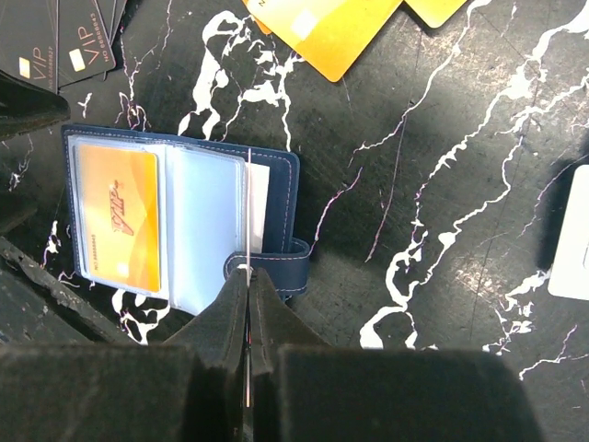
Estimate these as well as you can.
[request] Picture a shutter sliding down over the image from the top. Which gets covered first: the orange credit card at pixel (119, 170) or the black card marked VIP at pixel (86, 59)?
1. the orange credit card
2. the black card marked VIP
[reply] 2
[request] Suppose I mirror this picture across its vertical axis. Would the black card marked VIP then appear on the right or left?
1. right
2. left
[reply] 1
[request] If the image were displayed upside down on a monitor, which of the black card marked VIP or the orange credit card at pixel (119, 170) would a viewer see further down the screen?
1. the orange credit card
2. the black card marked VIP
[reply] 2
[request] If the arm reached for the image centre instead of the card holder at pixel (202, 180), which way would it be off from the card holder at pixel (202, 180), right or left?
1. right
2. left
[reply] 1
